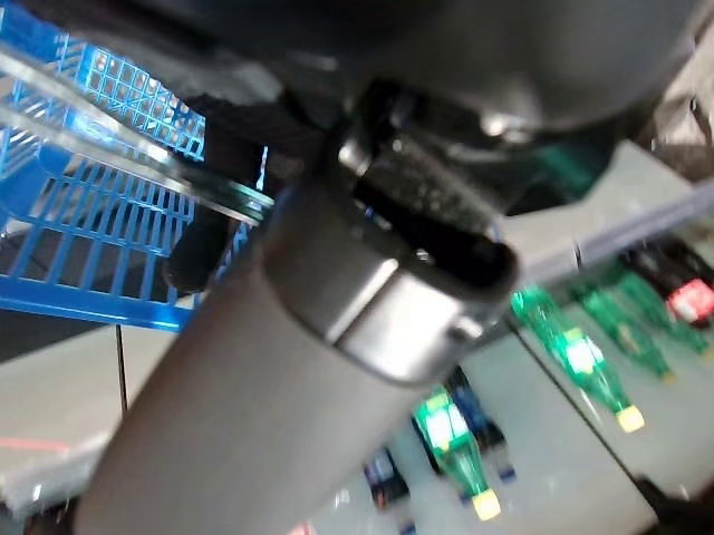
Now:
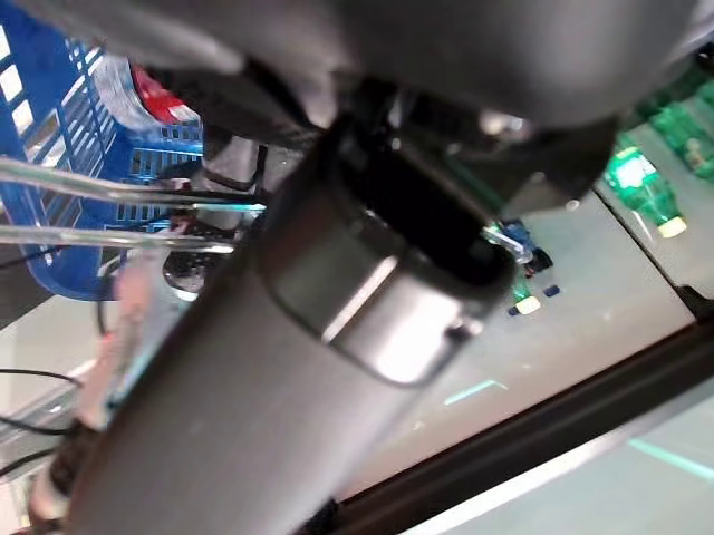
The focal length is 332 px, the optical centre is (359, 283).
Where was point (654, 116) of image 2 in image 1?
[584, 298]
